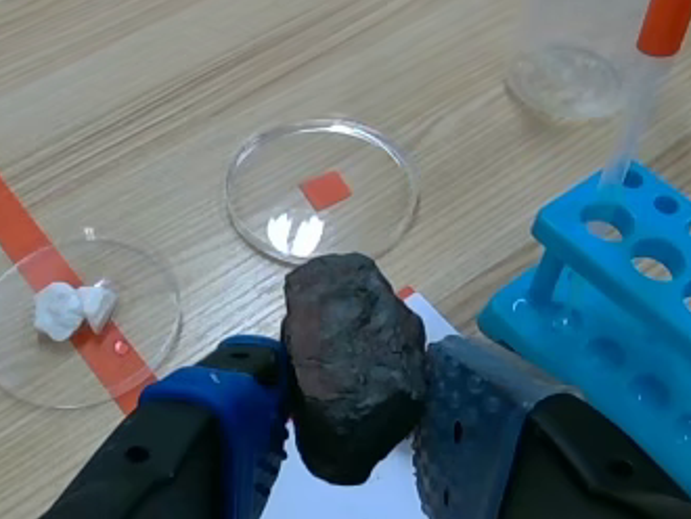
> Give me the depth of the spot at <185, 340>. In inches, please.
13.6 inches
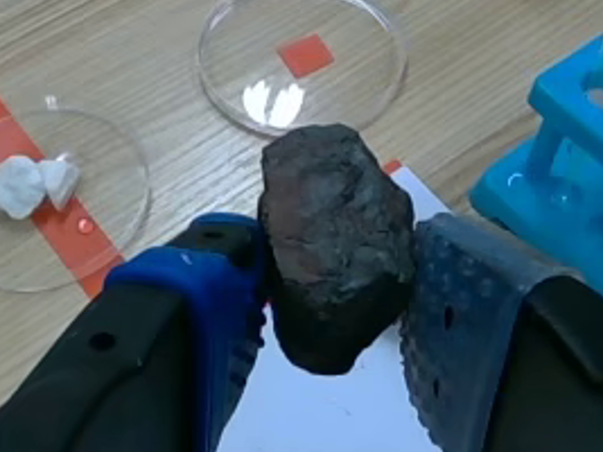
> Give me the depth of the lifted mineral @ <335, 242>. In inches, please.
5.6 inches
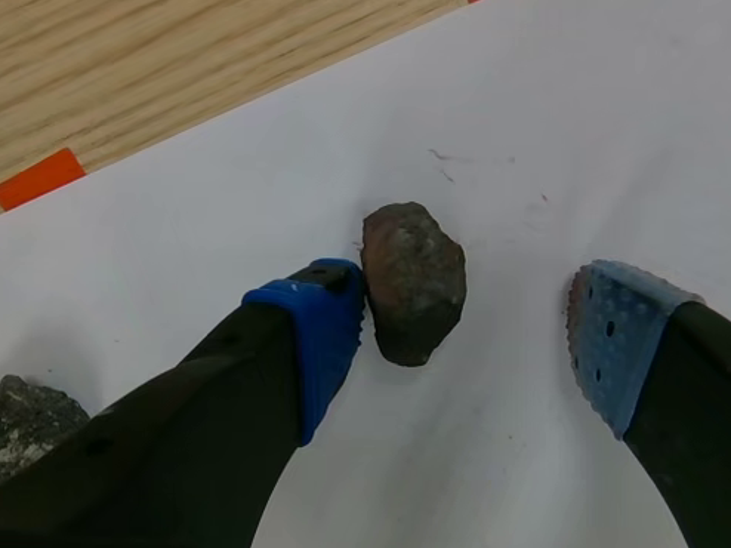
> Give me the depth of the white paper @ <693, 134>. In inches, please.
4.1 inches
